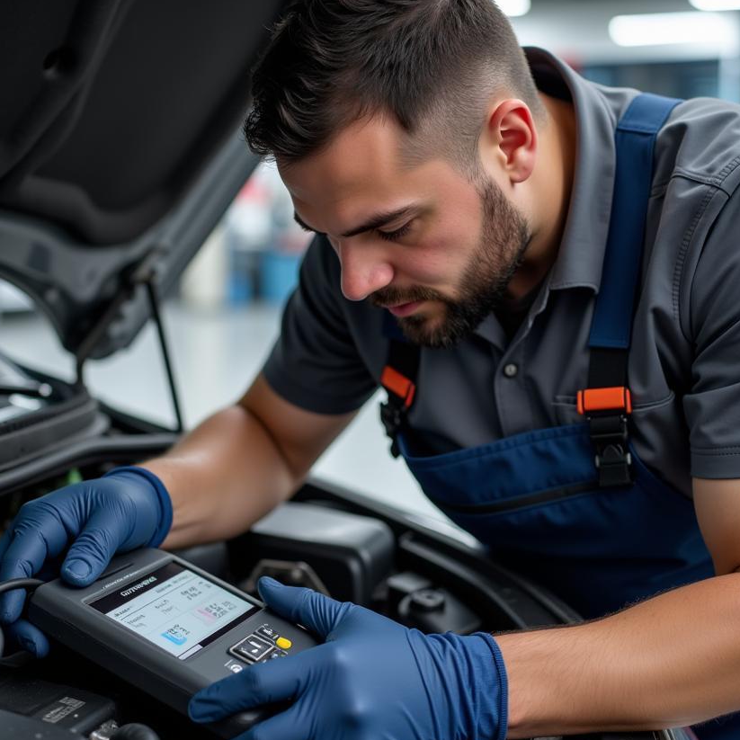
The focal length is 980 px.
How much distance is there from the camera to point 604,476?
1.04 metres

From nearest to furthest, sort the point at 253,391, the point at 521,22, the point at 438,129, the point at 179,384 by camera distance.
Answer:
the point at 438,129
the point at 253,391
the point at 179,384
the point at 521,22

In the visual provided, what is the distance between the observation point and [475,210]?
40.6 inches

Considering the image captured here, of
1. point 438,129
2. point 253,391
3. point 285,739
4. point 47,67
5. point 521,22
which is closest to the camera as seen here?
point 285,739

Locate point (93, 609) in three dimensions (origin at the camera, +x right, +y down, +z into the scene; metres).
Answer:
(-0.23, 0.20, 0.82)

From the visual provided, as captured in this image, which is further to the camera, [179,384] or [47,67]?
[179,384]

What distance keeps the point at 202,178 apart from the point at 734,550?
39.5 inches

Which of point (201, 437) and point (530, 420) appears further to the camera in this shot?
point (201, 437)

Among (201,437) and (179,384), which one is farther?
(179,384)

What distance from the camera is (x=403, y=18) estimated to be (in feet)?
3.29

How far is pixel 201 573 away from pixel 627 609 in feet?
1.34

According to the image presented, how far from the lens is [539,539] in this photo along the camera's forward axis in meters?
1.15

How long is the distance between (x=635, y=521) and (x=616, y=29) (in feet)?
34.2

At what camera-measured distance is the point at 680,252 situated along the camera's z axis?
1.02m

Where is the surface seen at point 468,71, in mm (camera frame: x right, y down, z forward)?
(102, -311, 1035)

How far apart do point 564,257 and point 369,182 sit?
27 cm

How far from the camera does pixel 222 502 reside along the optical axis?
1245 mm

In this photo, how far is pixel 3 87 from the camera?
1.14 metres

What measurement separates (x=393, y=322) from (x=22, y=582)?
55 cm

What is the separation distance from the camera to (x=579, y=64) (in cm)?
1102

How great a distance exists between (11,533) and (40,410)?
0.29 m

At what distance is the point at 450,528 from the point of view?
1411 millimetres

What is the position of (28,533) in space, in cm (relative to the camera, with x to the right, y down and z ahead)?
(-34, 16, 97)
